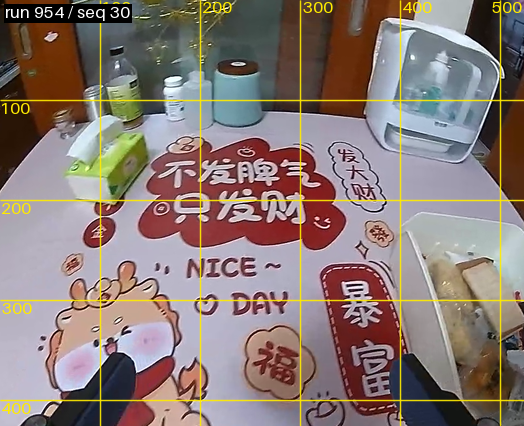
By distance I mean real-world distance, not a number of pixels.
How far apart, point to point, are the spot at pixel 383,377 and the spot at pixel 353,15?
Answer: 28.6 inches
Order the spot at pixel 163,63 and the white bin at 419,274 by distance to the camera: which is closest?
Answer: the white bin at 419,274
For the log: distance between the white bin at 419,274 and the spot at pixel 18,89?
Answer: 80.5 inches
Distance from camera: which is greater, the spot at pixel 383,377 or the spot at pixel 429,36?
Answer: the spot at pixel 429,36
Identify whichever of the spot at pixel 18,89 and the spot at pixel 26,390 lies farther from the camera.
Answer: the spot at pixel 18,89
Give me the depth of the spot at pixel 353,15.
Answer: 24.9 inches
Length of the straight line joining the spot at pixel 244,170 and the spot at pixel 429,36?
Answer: 18.4 inches
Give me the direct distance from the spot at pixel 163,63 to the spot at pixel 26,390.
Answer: 28.4 inches
